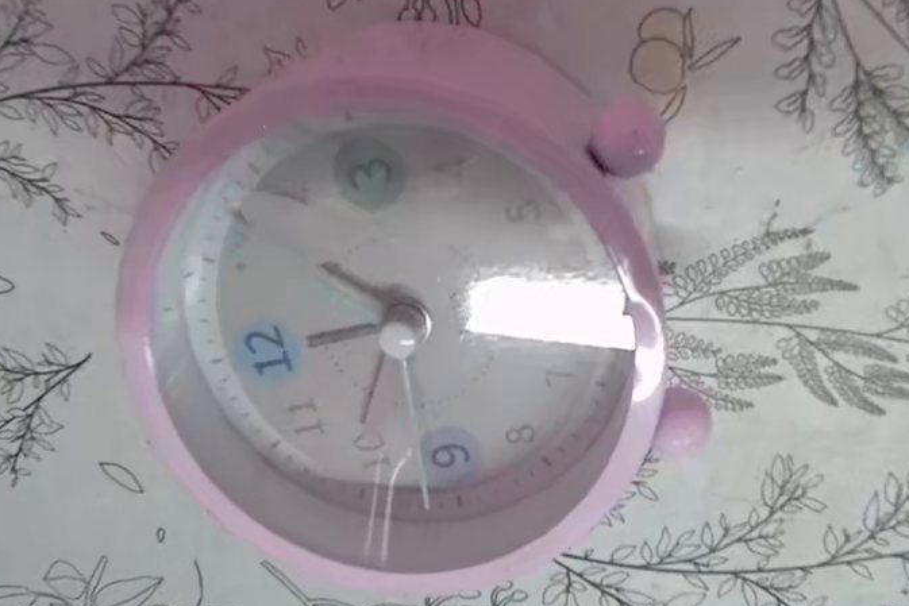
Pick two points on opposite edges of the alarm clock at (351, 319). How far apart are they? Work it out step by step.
Actual span ≈ 8.2 cm
Opposite edges: (123, 355), (657, 271)
Apparent span = √((657 − 123)² + (355 − 271)²) = 541 px
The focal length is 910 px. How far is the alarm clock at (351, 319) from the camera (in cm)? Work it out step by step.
Distance from the camera = focal length × actual span ÷ apparent span = 910 × 8.2 ÷ 541 = 13.8 cm
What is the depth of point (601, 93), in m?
0.157
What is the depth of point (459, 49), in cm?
14.1
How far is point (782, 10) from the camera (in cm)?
15.1
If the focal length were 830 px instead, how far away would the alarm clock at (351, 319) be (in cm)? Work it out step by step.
Distance from the camera = focal length × actual span ÷ apparent span = 830 × 8.2 ÷ 541 = 12.6 cm
